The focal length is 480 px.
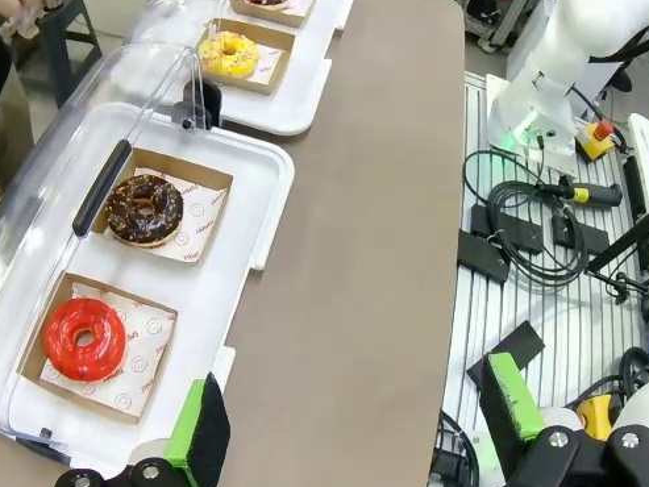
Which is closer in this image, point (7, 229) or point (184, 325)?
point (7, 229)

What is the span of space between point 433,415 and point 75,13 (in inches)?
70.03

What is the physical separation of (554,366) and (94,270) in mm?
735

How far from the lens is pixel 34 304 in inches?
12.52

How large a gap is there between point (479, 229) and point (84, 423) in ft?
2.291

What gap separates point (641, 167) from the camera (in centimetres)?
94.5

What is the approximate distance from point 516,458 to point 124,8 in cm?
251.6

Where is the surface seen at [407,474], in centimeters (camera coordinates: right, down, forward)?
(9.4, 25.8, 48.6)

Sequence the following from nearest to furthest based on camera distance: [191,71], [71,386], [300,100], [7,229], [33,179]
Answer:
1. [7,229]
2. [33,179]
3. [71,386]
4. [191,71]
5. [300,100]

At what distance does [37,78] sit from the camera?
1702mm

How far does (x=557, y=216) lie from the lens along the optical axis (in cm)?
88.9

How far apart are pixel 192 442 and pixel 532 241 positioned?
85.0 cm

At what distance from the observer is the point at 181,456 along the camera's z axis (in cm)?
10.0

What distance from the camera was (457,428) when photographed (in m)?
0.651

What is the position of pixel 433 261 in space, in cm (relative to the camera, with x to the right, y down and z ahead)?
(14.5, 2.4, 62.2)

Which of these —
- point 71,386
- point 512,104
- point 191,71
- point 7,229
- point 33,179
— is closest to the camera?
point 7,229

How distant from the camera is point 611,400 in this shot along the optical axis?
659 mm

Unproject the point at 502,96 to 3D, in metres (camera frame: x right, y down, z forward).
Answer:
(0.399, -0.325, 0.983)

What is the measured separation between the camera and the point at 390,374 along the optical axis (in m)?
0.539

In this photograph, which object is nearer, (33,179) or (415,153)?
(33,179)

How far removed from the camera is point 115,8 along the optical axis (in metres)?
2.025

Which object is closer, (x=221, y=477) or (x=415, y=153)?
(x=221, y=477)

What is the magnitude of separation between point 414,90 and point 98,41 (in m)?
1.743
